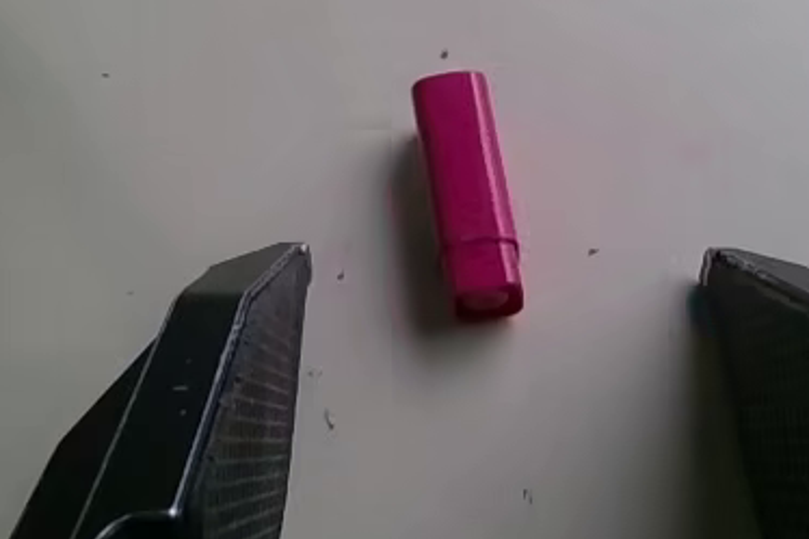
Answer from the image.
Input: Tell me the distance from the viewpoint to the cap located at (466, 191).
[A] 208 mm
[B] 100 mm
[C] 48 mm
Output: [B] 100 mm
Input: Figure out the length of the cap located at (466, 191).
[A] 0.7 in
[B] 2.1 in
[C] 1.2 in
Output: [C] 1.2 in
